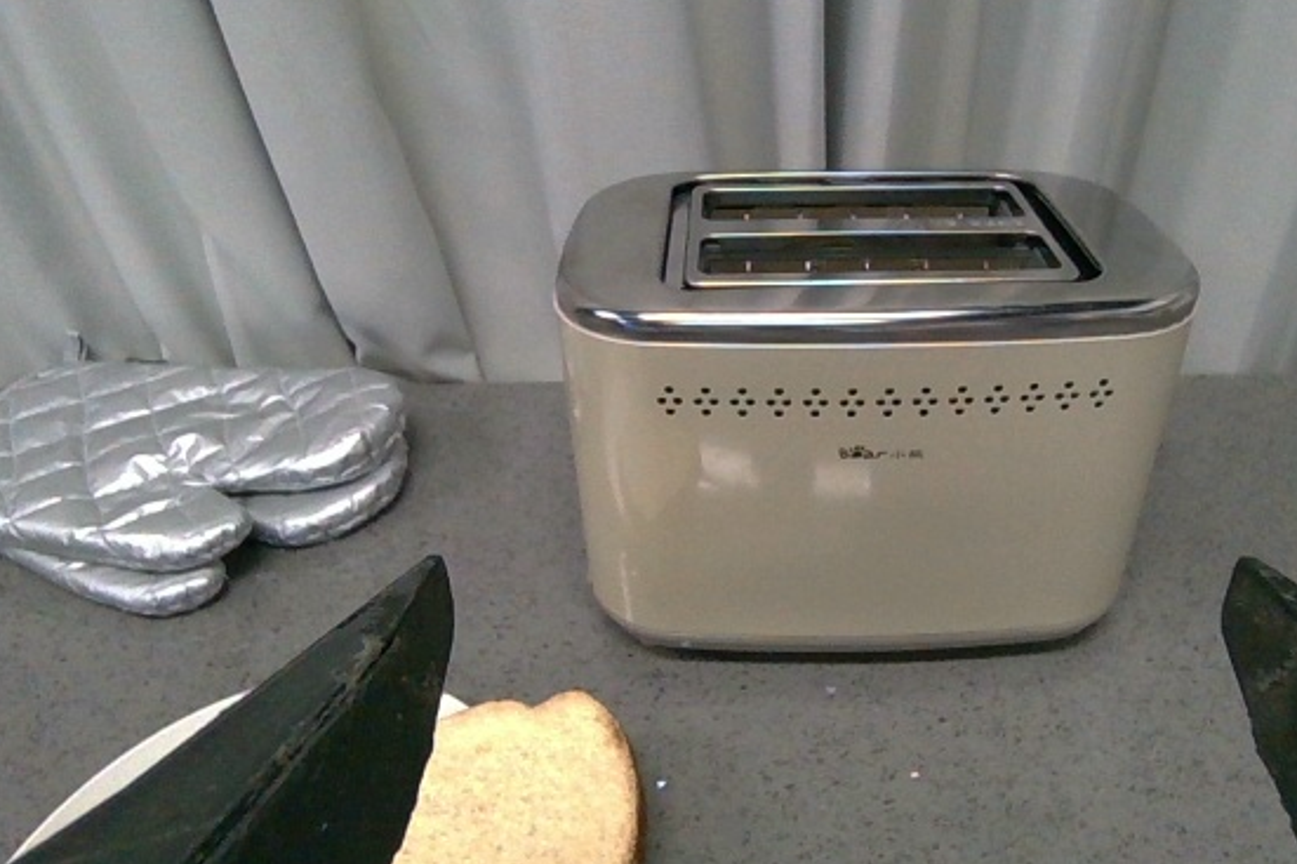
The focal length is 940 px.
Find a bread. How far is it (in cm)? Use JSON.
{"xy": [523, 832], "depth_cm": 32.3}
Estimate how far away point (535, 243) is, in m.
0.617
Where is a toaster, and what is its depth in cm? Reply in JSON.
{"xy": [869, 396], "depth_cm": 34.4}
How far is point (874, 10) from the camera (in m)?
0.532
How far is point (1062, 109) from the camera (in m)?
0.563
